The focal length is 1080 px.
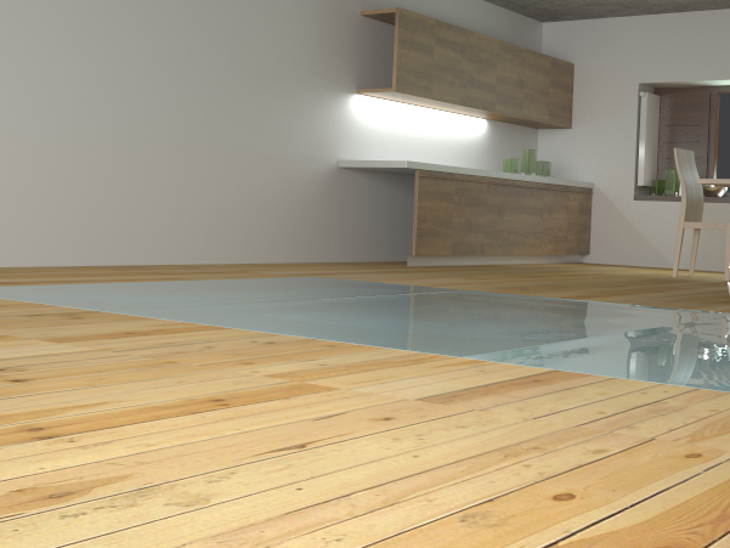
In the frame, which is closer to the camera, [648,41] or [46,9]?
[46,9]

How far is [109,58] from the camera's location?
21.5 feet

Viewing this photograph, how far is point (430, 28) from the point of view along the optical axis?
8.62 m

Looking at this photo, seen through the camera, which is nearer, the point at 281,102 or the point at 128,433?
the point at 128,433

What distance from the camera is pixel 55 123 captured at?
20.6 feet

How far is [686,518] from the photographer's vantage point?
140cm

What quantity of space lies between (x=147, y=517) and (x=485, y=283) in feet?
17.0

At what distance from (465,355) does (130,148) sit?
14.0ft

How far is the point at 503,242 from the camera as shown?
9.28m

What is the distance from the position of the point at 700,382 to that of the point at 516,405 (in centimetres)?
67

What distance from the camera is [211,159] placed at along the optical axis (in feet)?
24.0

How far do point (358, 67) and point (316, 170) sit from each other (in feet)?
3.21

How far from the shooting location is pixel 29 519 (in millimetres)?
1302

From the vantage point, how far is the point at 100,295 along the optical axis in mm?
4453

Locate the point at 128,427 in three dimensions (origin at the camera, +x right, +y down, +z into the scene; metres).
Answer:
(-0.40, 0.26, 1.85)

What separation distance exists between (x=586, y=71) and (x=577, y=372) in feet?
27.6

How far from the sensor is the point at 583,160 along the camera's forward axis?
10.7m

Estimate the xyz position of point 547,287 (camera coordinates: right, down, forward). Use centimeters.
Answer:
(107, 8, 631)

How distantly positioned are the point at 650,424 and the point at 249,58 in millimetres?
5927

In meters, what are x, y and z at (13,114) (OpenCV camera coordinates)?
(-1.96, -0.89, 6.07)

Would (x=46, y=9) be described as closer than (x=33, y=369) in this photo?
No

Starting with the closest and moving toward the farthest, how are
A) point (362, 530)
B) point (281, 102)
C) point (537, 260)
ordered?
1. point (362, 530)
2. point (281, 102)
3. point (537, 260)

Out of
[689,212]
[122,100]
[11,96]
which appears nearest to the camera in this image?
[11,96]
